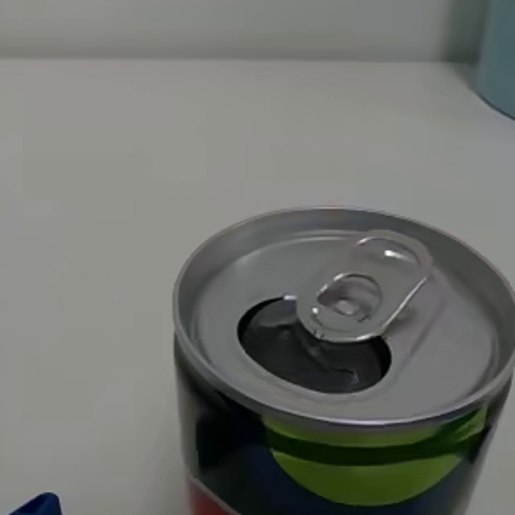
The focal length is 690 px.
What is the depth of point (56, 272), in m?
0.270
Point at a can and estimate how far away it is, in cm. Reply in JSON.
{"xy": [338, 413], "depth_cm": 8.7}
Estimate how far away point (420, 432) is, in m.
0.088
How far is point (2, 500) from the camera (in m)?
0.184
